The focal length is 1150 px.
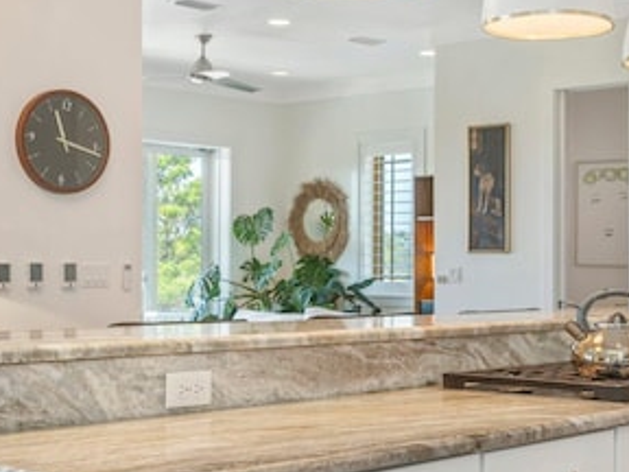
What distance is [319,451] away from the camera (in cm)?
187

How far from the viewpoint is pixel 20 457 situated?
6.03 feet

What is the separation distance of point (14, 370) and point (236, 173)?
905cm

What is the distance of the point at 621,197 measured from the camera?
28.0 ft

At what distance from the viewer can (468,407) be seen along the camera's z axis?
8.05ft

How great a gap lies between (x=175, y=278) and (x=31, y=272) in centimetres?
601

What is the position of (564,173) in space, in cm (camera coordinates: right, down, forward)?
(168, -42, 763)

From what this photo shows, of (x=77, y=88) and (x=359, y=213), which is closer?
(x=77, y=88)

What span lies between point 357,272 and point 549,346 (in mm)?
7458

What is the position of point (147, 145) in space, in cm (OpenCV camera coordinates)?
(-152, -82, 1073)

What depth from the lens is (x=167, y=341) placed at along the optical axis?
2339mm

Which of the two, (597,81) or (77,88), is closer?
(77,88)

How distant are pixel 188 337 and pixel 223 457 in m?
0.71

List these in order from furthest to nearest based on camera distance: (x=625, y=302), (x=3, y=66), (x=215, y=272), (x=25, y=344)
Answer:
(x=215, y=272), (x=625, y=302), (x=3, y=66), (x=25, y=344)

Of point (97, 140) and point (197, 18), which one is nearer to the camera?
point (97, 140)

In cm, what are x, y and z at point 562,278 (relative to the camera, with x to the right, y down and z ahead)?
(167, 29, 765)

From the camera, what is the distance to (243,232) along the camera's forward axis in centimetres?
1066

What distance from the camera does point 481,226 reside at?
26.4 feet

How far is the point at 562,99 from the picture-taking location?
758 cm

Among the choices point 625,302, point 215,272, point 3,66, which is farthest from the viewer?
point 215,272

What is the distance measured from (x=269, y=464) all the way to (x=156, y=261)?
30.1ft

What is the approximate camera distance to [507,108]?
7.81 m

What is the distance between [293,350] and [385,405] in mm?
246
